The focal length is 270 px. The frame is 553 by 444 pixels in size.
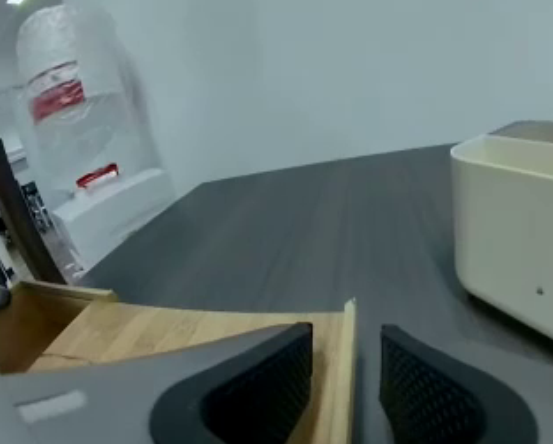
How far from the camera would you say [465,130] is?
1.663ft

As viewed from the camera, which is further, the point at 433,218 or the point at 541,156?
the point at 433,218

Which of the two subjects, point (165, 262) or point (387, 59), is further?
point (387, 59)

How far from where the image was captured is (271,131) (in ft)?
2.208

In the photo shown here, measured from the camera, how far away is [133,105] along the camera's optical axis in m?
0.697

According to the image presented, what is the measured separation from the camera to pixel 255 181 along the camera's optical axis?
67.2 cm

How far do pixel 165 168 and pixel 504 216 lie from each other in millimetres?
872

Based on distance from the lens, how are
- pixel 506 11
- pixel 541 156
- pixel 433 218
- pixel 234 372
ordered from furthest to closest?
pixel 506 11 → pixel 433 218 → pixel 541 156 → pixel 234 372

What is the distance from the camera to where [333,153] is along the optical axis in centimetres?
64.9

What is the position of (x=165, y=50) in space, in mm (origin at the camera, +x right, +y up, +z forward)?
(-322, 445, 654)

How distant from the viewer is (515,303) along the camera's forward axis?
122mm

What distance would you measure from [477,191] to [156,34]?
2.754 ft

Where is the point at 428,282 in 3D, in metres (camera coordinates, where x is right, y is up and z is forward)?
(0.135, -0.058, 0.216)

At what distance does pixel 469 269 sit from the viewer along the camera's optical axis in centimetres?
15.4

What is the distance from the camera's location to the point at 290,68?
58.2 cm

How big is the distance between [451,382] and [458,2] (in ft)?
2.292

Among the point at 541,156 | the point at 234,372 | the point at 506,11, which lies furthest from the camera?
the point at 506,11

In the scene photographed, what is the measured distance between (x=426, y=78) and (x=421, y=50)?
6.6 cm

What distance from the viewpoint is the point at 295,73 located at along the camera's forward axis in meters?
0.584

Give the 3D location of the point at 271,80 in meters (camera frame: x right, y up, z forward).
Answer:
(-0.025, 0.338, 0.611)

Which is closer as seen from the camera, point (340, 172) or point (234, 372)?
point (234, 372)

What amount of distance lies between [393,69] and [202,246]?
53.3 centimetres

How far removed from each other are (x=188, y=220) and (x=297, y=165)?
304 mm
